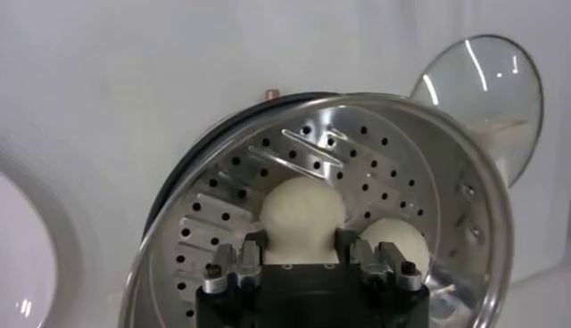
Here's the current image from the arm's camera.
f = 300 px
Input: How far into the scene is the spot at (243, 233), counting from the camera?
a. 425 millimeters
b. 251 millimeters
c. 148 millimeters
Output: b
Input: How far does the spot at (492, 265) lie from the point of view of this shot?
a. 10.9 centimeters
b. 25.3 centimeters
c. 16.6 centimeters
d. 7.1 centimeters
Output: b
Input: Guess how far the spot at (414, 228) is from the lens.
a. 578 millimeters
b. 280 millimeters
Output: b
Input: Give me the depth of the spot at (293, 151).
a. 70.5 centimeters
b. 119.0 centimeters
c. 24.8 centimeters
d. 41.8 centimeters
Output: c
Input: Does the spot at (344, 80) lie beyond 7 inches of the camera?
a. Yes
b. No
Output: a
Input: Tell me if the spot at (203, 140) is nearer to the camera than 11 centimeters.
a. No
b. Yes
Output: a
